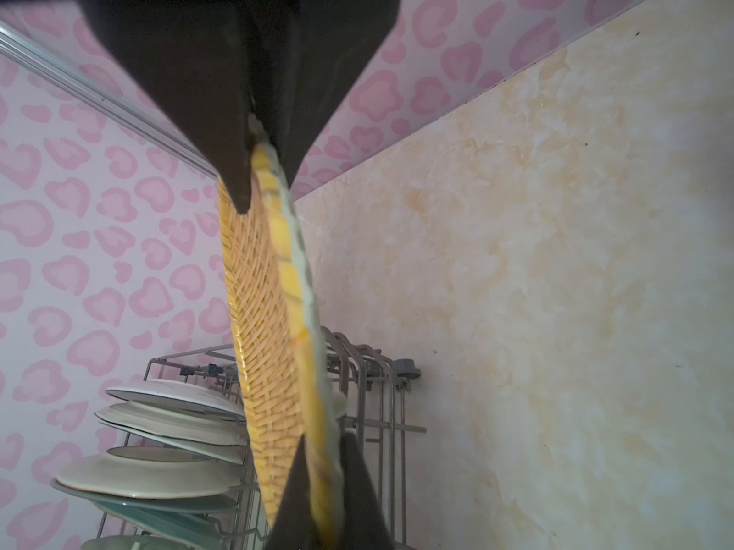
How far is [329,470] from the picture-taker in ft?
0.215

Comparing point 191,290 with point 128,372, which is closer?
point 128,372

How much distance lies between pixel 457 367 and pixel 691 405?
0.154 metres

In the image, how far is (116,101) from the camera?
0.516 metres

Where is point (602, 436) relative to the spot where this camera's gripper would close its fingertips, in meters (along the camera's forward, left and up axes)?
(0.156, -0.182, -0.058)

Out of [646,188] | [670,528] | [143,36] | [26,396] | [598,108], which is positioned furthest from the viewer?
[26,396]

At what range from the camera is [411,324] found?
379 mm

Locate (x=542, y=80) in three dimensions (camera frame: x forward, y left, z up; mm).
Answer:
(379, -195, 206)

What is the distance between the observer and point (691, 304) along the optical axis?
9.67 inches

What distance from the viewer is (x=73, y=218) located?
1.533 feet

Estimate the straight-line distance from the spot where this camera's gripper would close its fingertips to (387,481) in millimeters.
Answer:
283

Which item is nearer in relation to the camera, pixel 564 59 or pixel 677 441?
pixel 677 441

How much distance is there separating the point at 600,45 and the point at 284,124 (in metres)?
0.426

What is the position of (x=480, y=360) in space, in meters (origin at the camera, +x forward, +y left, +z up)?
(0.319, -0.107, -0.078)

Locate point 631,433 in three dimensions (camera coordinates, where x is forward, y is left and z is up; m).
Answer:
(0.241, -0.181, -0.103)

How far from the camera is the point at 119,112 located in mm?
523

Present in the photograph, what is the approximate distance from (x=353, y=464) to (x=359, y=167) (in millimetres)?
528

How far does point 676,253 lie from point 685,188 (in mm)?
49

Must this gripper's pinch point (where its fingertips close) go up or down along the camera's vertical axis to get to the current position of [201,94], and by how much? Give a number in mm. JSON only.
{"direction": "up", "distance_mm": 78}

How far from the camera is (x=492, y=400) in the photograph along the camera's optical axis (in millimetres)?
300

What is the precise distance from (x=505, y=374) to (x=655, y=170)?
0.198 meters

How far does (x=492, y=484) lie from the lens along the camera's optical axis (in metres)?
0.278

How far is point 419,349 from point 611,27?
0.365 meters

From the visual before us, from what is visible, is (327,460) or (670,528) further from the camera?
(670,528)

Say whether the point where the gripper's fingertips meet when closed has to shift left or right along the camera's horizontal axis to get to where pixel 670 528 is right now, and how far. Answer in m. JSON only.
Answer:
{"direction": "right", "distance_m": 0.197}

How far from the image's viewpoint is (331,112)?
6.6cm

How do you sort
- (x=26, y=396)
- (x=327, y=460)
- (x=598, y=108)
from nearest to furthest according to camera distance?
(x=327, y=460)
(x=598, y=108)
(x=26, y=396)
